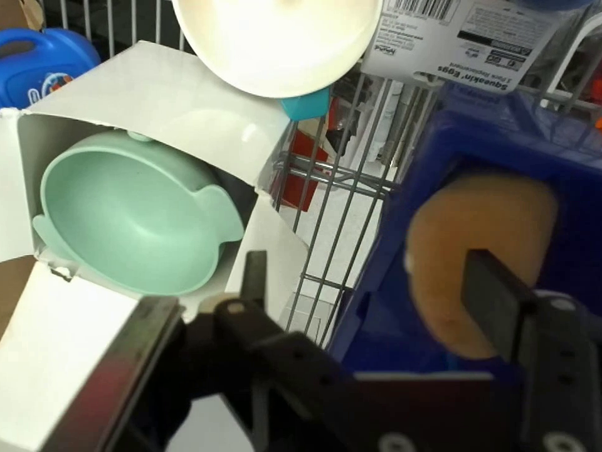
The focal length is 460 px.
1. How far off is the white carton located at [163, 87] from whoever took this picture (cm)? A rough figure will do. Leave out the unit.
31
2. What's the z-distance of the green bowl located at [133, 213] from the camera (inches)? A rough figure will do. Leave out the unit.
13
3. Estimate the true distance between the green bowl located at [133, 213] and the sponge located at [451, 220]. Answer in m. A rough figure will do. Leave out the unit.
0.22
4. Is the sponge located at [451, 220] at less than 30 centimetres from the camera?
Yes
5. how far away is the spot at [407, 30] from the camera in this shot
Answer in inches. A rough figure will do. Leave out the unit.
12
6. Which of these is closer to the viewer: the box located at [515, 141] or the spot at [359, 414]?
spot at [359, 414]
